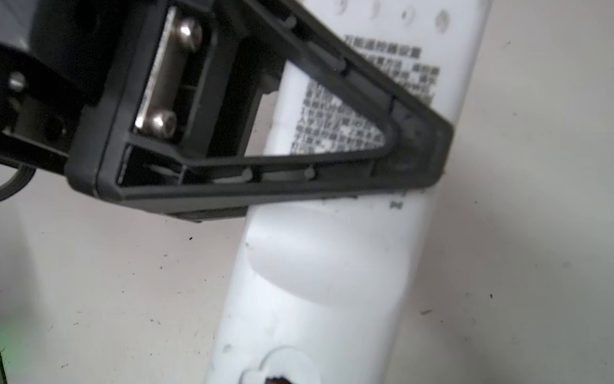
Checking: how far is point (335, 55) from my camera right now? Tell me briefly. From the viewpoint of this photo, point (335, 55) is 94 millimeters away.
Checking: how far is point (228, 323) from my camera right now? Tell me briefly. From the viewpoint of this photo, point (228, 323) is 97 millimeters away.
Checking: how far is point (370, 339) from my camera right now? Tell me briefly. From the viewpoint of this photo, point (370, 339) is 93 millimeters away.
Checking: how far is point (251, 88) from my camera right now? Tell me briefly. From the viewpoint of this photo, point (251, 88) is 115 millimeters away.
